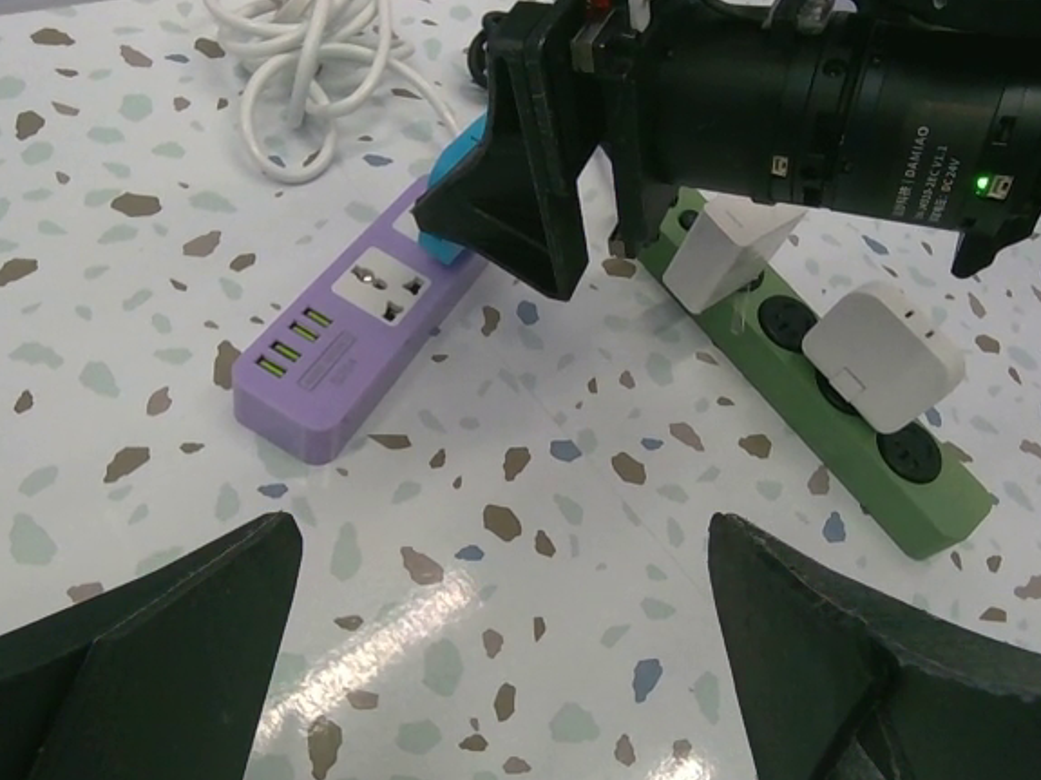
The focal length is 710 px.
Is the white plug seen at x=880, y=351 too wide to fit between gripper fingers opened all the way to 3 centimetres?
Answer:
yes
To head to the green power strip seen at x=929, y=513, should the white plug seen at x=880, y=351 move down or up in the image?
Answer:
down
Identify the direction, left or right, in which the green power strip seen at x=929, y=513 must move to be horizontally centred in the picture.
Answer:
left
